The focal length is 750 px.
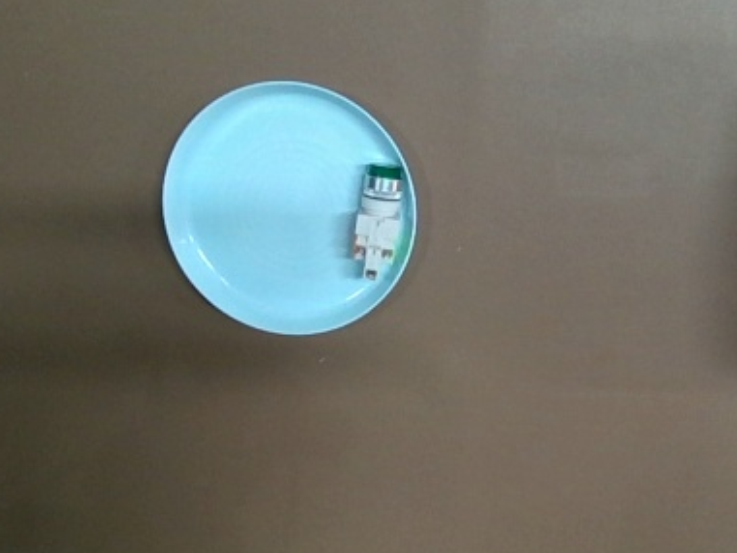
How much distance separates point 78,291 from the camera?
603 millimetres

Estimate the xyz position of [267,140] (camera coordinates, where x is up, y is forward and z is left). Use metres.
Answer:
(0.097, 0.555, 0.072)

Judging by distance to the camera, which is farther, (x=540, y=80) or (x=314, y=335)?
(x=314, y=335)

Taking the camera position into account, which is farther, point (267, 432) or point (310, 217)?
point (267, 432)

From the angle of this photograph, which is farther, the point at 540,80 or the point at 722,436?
the point at 722,436

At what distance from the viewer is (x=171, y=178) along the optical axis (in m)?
0.557

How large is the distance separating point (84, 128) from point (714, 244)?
18.62 inches

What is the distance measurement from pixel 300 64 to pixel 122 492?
389 mm

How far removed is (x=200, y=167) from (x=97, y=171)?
0.080 metres

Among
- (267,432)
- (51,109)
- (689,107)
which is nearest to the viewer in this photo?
(689,107)

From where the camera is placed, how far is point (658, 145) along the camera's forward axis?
1.750 ft

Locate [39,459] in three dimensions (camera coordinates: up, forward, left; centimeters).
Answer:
(-15.7, 64.7, 28.1)

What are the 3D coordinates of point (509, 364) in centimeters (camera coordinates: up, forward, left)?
(-7.0, 58.7, -11.2)

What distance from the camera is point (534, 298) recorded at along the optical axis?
572 mm

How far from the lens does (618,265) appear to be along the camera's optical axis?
559 millimetres

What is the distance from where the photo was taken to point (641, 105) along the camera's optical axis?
1.730ft

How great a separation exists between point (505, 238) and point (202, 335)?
250mm

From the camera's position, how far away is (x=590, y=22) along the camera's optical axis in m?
0.517

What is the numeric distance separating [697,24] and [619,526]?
400 millimetres

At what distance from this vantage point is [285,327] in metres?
0.578

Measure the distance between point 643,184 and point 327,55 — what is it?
9.61 inches

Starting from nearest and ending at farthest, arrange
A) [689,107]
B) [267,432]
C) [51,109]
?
[689,107]
[51,109]
[267,432]

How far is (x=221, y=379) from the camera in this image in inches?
24.12
